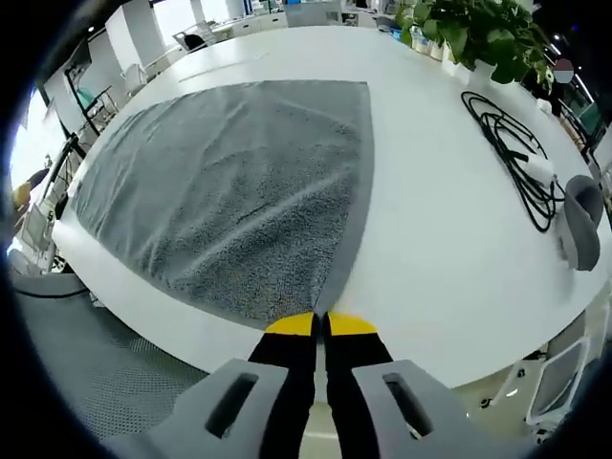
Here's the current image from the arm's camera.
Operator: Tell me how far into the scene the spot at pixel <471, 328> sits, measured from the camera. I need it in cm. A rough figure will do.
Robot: 11
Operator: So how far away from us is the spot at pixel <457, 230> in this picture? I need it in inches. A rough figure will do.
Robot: 6
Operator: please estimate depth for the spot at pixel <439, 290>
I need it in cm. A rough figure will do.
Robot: 13
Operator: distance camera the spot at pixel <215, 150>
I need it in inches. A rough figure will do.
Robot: 8
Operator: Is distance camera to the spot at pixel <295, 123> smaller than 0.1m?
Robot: No.
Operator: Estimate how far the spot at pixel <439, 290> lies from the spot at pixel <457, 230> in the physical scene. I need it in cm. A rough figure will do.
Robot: 6
